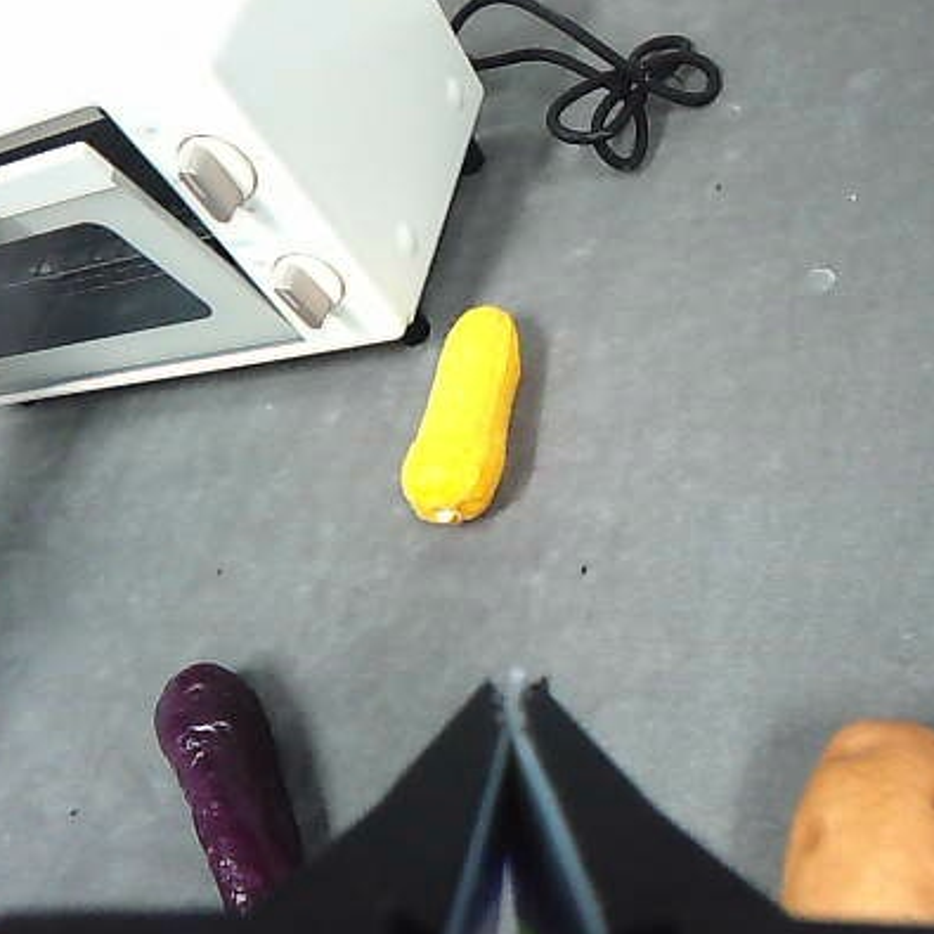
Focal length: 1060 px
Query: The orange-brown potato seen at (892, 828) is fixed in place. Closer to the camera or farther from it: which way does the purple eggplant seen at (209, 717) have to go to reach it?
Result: closer
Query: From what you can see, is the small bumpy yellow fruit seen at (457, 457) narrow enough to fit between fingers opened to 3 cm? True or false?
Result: false
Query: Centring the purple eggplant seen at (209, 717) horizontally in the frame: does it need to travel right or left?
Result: right
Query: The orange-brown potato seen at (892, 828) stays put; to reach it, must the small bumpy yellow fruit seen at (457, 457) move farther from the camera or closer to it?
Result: closer
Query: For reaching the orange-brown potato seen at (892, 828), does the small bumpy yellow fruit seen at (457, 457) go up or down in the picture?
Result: down
